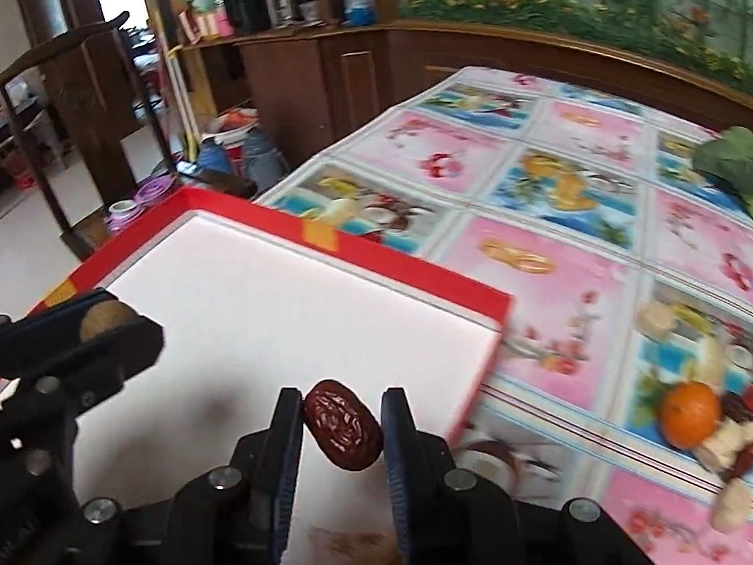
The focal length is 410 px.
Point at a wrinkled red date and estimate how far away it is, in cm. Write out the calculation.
Location: (341, 424)
Edge pixels: (310, 390), (373, 463)
Span in pixels = √((373 − 310)² + (463 − 390)²) = 96 px
Real span ≈ 2.7 cm
Depth = focal length × real span ÷ span in pixels = 410 × 2.7 ÷ 96 = 11.5 cm
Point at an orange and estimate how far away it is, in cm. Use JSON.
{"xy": [677, 424], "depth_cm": 13.8}
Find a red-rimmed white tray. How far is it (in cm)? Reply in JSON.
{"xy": [262, 299], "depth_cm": 24.9}
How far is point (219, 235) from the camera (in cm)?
29.9
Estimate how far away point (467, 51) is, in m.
1.09
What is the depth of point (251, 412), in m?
0.20
